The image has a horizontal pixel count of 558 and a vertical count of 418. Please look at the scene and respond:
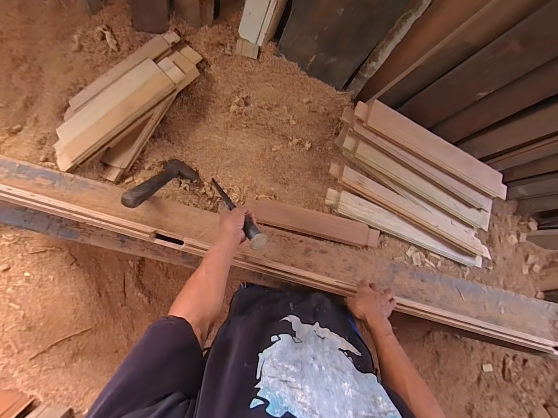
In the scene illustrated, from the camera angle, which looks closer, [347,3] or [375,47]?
[347,3]

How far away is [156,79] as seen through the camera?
0.824 metres

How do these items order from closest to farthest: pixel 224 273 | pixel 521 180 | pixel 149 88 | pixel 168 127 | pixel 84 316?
pixel 224 273 → pixel 149 88 → pixel 168 127 → pixel 521 180 → pixel 84 316

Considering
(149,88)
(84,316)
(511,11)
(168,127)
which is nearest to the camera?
(511,11)

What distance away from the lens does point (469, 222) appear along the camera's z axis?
1.025m

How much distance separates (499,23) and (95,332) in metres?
1.939

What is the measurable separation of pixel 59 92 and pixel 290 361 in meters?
1.182

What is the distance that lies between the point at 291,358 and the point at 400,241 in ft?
2.637

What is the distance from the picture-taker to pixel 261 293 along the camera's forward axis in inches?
25.20

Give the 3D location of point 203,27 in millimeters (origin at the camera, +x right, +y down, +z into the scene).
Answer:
(-277, -667, 927)

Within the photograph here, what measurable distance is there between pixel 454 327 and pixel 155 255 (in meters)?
0.891

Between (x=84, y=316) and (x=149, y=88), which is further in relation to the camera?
(x=84, y=316)

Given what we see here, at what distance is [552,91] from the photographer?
747 mm

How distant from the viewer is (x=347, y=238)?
92.6cm

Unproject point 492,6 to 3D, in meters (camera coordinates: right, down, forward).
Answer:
(0.546, -0.519, 0.647)

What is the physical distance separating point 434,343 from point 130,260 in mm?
1650

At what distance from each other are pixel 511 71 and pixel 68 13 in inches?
60.40

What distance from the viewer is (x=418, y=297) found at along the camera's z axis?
0.811 metres

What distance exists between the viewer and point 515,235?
50.90 inches

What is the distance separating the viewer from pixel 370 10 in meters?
0.712

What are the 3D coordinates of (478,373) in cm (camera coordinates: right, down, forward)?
(106.9, 88.2, 135.3)

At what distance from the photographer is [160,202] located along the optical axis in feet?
2.506

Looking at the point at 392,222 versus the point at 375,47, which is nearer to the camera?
the point at 375,47
